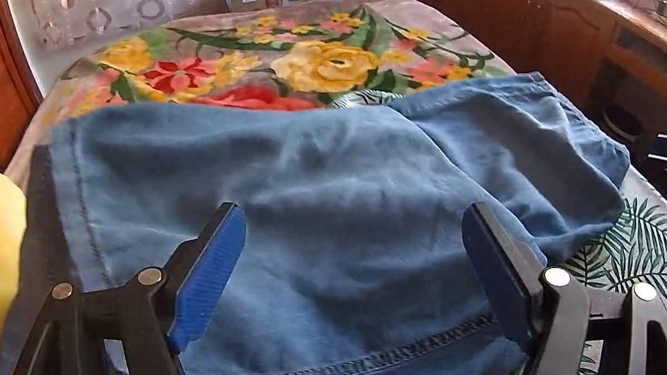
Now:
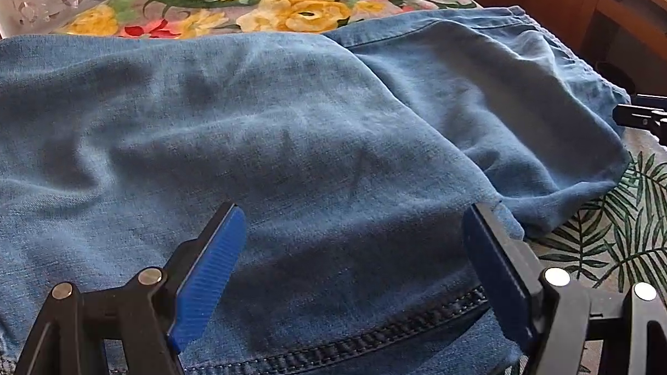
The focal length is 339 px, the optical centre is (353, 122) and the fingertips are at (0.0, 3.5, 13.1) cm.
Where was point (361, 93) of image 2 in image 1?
[428, 160]
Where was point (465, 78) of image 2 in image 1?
[500, 143]
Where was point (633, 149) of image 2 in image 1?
[630, 196]
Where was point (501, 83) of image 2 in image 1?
[527, 148]
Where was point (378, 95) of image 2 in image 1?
[439, 160]
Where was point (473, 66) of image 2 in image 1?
[505, 133]
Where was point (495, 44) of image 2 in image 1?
[523, 114]
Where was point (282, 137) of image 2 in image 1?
[381, 197]
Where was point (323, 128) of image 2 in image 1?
[409, 190]
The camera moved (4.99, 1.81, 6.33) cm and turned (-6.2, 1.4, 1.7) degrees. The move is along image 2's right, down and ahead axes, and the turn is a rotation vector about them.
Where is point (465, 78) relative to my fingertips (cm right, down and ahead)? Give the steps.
Same point in image 1: (500, 143)
Lens distortion: too large to triangulate
Depth by eye ≈ 26.5 cm
Right of the camera ≈ 9.2 cm
Down from the camera ≈ -3.6 cm
From the fingertips = (right, down, depth) - fingertips = (9.2, -3.6, 26.5) - (0.0, 3.5, 13.1) = (9.2, -7.1, 13.4) cm
Between the fingers? no
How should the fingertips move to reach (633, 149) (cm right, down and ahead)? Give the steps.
Same point in image 1: (630, 196)
Lens distortion: too large to triangulate
Depth by eye ≈ 22.0 cm
Right of the camera ≈ 24.5 cm
Down from the camera ≈ 2.4 cm
From the fingertips = (right, down, depth) - fingertips = (24.5, 2.4, 22.0) - (0.0, 3.5, 13.1) = (24.5, -1.1, 8.9) cm
Between the fingers? no
